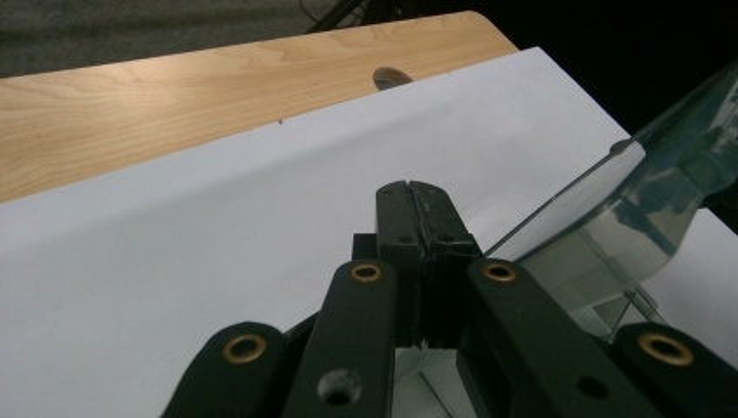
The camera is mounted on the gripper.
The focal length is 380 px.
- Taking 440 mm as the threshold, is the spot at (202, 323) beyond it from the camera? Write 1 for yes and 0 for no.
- 0
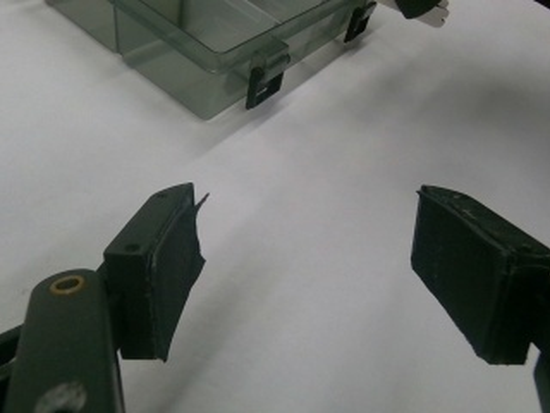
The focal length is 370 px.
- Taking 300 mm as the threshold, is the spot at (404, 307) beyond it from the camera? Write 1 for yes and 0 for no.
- 0
